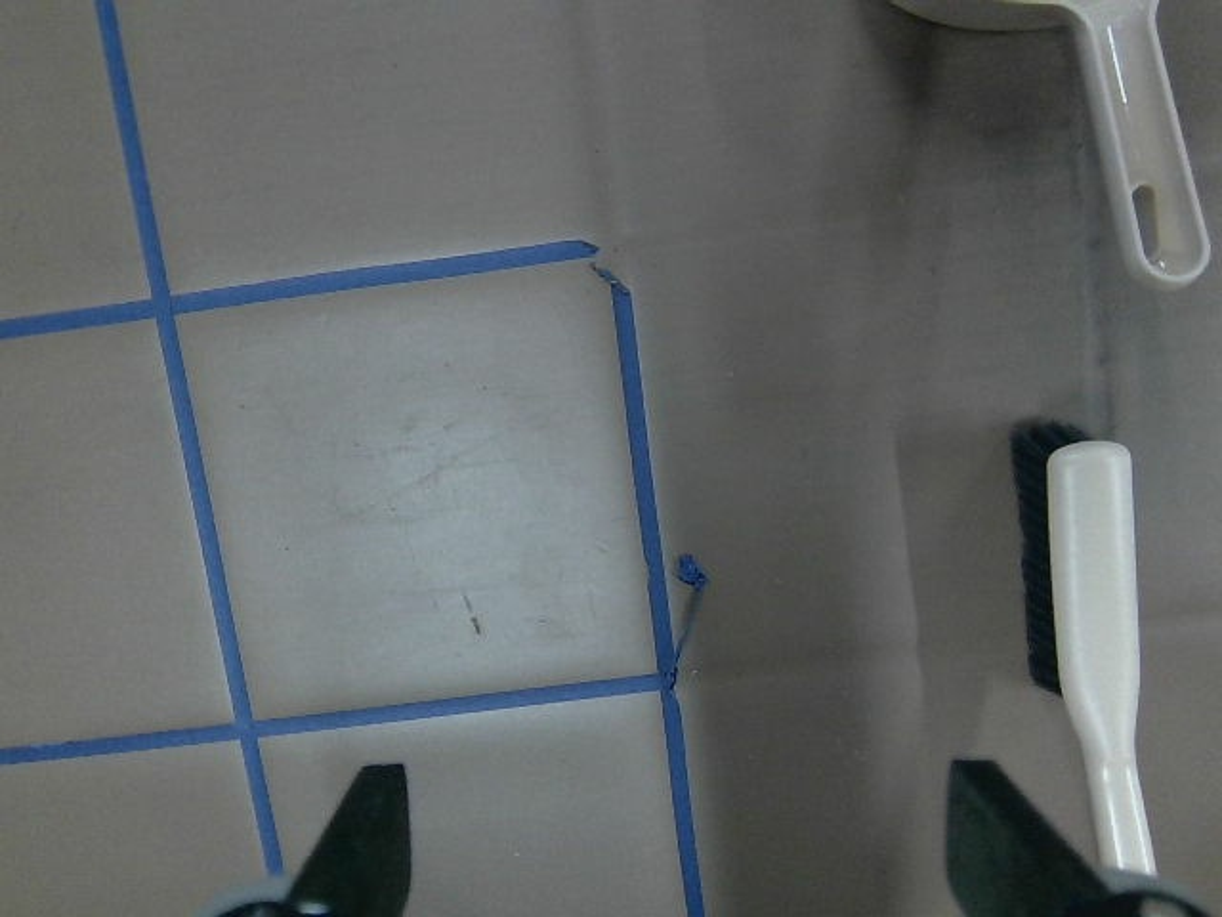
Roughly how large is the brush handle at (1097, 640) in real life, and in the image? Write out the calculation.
Physical span ≈ 21.5 cm
Edges: (1086, 442), (1111, 865)
Apparent span = √((1111 - 1086)² + (865 - 442)²) = 424 px
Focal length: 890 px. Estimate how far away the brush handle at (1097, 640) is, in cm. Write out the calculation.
Depth = focal length × physical span / apparent span = 890 × 21.5 / 424 = 45.1 cm
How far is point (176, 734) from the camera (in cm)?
50.4
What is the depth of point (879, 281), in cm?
46.0
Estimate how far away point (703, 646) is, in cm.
49.1
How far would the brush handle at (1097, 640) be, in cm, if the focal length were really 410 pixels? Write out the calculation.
Depth = focal length × physical span / apparent span = 410 × 21.5 / 424 = 20.8 cm
